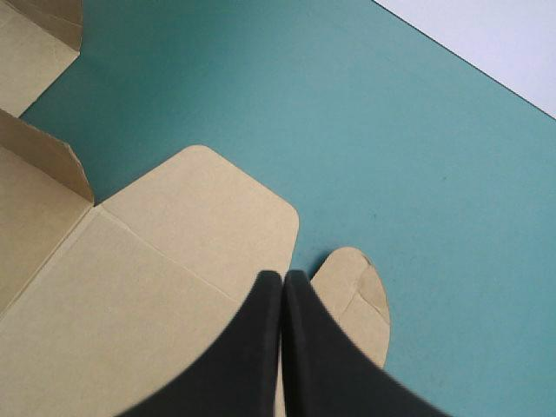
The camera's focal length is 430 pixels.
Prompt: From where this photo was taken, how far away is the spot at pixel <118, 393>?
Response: roughly 33.4 cm

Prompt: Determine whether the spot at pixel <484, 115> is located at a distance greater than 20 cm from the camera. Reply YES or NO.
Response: YES

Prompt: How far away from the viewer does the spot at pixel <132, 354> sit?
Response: roughly 34.2 cm

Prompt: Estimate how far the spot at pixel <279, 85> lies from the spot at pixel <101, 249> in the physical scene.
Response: roughly 22.0 cm

